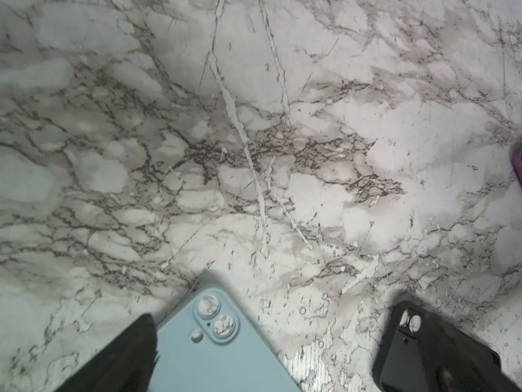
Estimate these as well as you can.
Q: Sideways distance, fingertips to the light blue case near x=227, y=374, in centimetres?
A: It's 4.0 cm left.
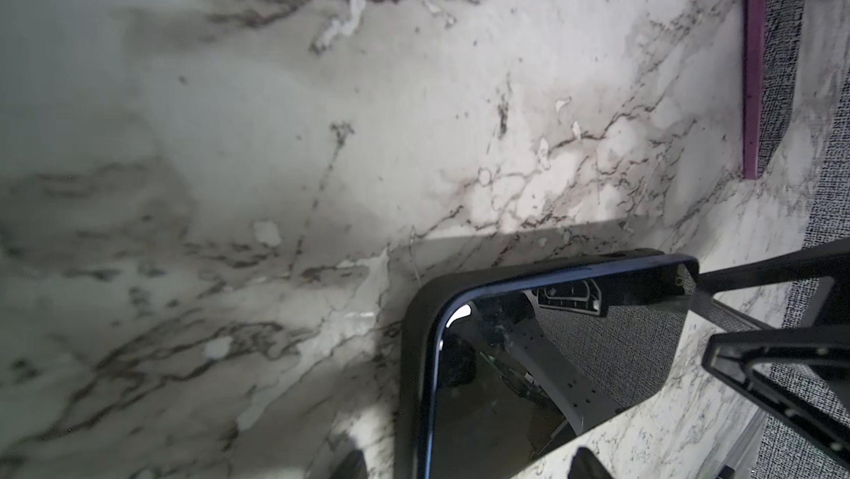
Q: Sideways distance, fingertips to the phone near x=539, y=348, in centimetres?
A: It's 2.6 cm right.
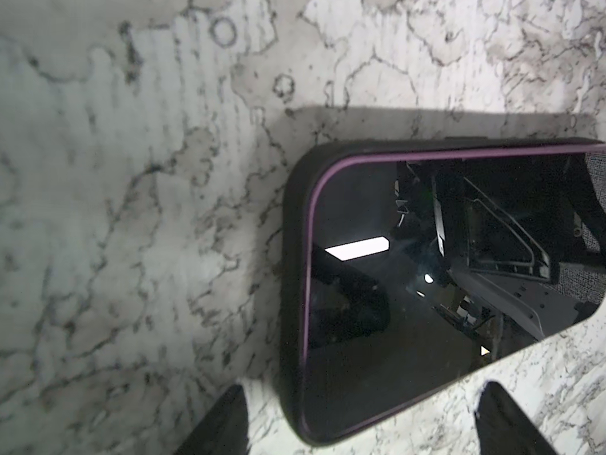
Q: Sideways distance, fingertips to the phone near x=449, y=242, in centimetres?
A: It's 2.7 cm right.
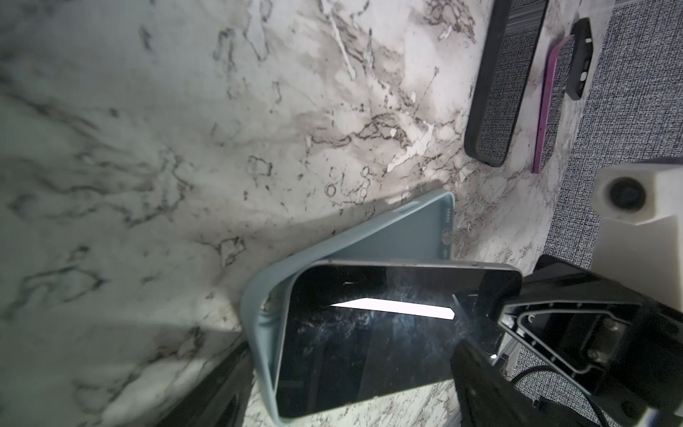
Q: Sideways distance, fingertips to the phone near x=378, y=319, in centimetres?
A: It's 1.4 cm right.
